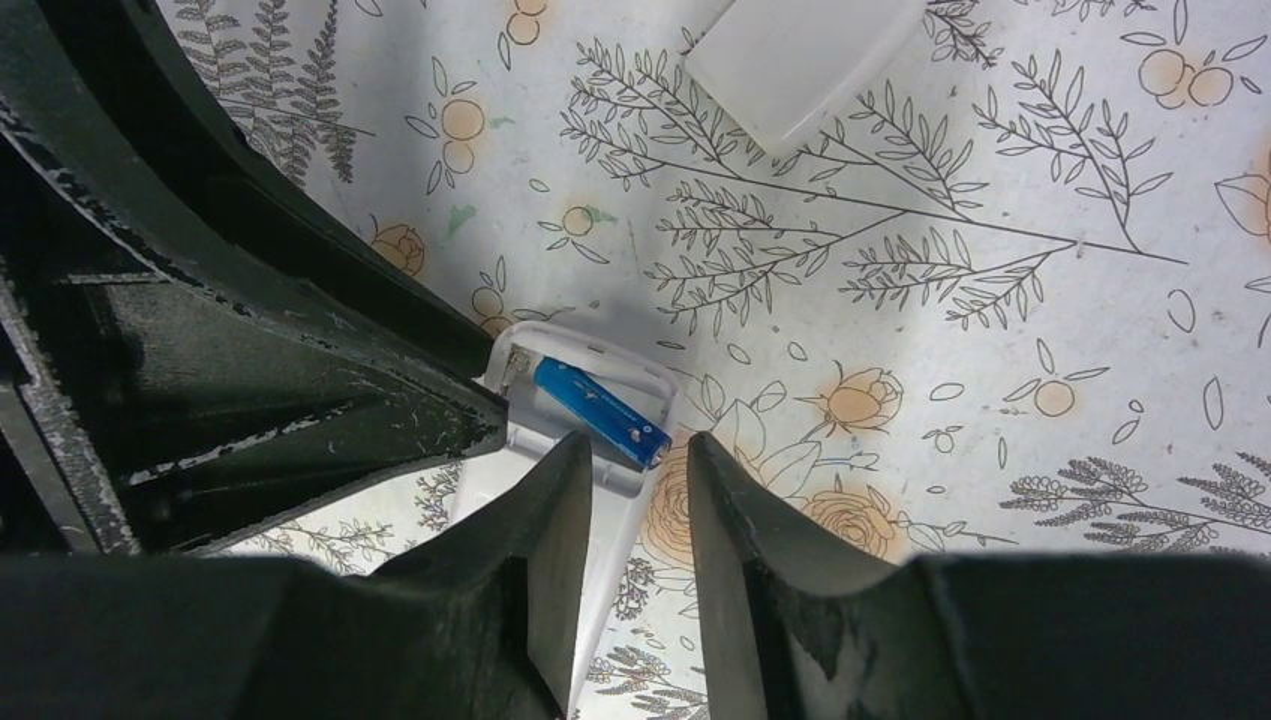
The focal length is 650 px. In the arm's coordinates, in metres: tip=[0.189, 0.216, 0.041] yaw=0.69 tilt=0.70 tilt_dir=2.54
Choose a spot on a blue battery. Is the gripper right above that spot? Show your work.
Blue battery: at (567, 383)
Where the gripper would land: (653, 426)
Offset right in the picture ≈ -0.025 m
Offset up in the picture ≈ 0.009 m
Picture right, in the arm's axes = (cos(yaw), sin(yaw)) = (cos(0.69), sin(0.69)) = (0.771, 0.637)
Picture up, in the arm's axes = (-sin(yaw), cos(yaw)) = (-0.637, 0.771)
Move = offset right · picture right + offset up · picture up = -0.025 · (0.771, 0.637) + 0.009 · (-0.637, 0.771) = (-0.025, -0.009) m
Target = tip + move = (0.189, 0.216) + (-0.025, -0.009) = (0.164, 0.207) m
Distance to move = √((-0.025)² + (-0.009)²) = 0.027 m
Lined up (within 0.02 m)? 0.027 ≥ 0.02, so no
